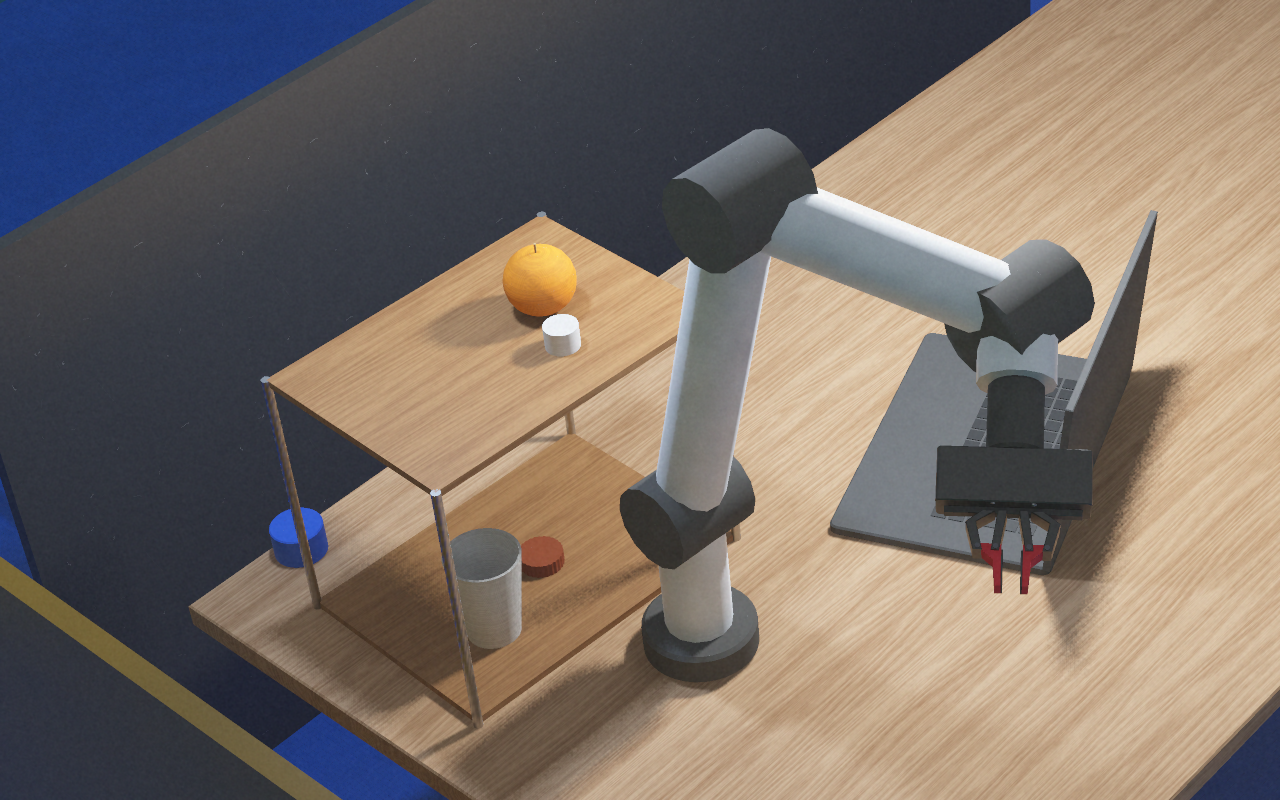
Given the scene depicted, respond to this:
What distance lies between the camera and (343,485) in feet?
10.648

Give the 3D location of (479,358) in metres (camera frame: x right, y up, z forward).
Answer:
(-0.157, 0.041, 2.456)

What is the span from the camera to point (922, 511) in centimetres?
266.3

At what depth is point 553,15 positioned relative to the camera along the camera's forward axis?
3198 millimetres

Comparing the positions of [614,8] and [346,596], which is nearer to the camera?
[346,596]

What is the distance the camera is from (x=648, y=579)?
2.624 m

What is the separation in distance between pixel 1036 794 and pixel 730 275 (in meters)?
0.599

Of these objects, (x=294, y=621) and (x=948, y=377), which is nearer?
(x=294, y=621)

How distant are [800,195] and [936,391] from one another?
29.88 inches

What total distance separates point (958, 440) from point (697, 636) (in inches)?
16.82

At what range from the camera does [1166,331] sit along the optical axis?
288.6 centimetres

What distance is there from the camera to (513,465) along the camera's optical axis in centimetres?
280.2

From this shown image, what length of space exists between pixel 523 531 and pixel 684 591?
0.294m

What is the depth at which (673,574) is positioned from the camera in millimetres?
2456

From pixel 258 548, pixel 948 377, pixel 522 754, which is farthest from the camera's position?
pixel 258 548

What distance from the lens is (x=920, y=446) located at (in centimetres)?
274.7

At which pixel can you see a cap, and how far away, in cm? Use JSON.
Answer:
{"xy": [542, 556], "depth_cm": 264.3}

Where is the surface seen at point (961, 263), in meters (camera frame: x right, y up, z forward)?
(0.274, 0.116, 2.145)
